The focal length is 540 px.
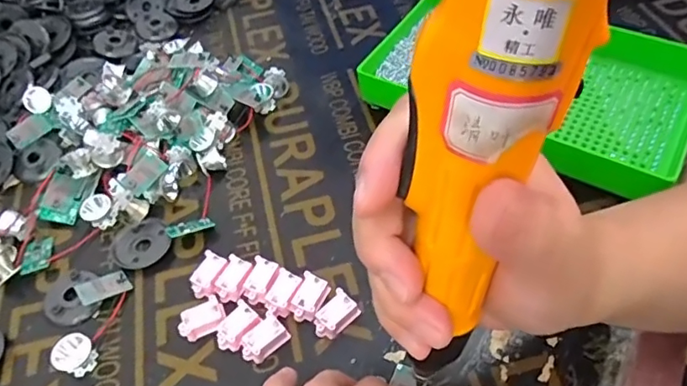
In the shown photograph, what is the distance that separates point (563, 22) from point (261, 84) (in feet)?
1.231

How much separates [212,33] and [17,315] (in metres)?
0.320

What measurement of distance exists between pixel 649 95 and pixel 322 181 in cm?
27.3

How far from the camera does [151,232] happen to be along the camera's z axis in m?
0.400

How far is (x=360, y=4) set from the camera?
0.574 meters

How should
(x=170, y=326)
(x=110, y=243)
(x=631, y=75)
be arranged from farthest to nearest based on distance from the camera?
(x=631, y=75), (x=110, y=243), (x=170, y=326)

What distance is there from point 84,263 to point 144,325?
0.074 meters

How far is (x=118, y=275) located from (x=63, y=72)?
23.7cm

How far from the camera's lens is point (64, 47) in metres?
0.538

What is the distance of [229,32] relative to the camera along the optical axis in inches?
22.06

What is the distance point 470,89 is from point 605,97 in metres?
0.344

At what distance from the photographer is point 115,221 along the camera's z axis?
1.353 ft

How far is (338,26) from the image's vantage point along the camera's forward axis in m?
0.551

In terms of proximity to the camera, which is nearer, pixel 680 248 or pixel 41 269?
pixel 680 248

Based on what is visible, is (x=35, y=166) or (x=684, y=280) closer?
(x=684, y=280)

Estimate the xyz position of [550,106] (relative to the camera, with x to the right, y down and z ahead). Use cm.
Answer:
(5.7, -2.3, 14.8)

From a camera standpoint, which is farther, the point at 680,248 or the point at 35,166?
the point at 35,166

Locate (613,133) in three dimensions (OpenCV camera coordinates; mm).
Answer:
(206, -46, 414)

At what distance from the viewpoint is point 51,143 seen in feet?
1.521

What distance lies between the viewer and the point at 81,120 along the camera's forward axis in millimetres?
464

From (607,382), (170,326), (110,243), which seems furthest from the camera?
(110,243)

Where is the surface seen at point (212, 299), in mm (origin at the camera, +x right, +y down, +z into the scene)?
(-85, 69, 352)

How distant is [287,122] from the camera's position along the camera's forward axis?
47.0 centimetres
